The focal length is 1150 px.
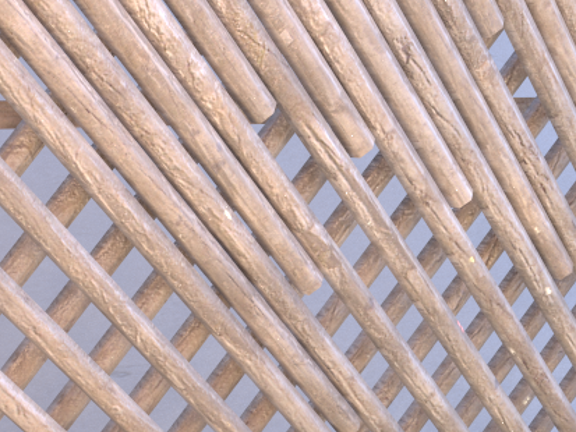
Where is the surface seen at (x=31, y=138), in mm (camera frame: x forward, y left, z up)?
(1261, 270, 80)

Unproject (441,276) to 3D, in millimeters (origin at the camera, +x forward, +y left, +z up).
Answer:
(3371, -424, -178)

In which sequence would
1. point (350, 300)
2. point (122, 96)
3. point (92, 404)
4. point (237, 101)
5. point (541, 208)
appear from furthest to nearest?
point (92, 404) → point (541, 208) → point (350, 300) → point (237, 101) → point (122, 96)

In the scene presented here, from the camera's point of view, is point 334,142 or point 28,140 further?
point 334,142

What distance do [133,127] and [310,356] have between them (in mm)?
389

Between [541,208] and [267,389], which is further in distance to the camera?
[541,208]

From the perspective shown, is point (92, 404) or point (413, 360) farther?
point (92, 404)

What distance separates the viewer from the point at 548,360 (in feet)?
6.06

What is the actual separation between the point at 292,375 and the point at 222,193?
0.25m

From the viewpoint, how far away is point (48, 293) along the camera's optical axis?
274cm

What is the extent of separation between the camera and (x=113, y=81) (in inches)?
49.3

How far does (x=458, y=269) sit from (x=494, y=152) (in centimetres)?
15

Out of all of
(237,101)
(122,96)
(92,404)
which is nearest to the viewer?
(122,96)

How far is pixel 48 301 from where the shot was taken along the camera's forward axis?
2.74 meters

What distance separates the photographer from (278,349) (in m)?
1.43

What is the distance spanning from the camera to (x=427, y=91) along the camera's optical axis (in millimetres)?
1534

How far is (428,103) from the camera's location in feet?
5.06

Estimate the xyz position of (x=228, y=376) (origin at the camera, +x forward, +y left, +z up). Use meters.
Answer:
(1.46, 0.07, -0.20)

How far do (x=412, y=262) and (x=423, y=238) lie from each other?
1787 mm

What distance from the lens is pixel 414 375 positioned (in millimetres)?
1579

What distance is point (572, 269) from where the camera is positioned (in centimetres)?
185

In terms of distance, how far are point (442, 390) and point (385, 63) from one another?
0.48 meters

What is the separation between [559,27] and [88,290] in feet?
2.44
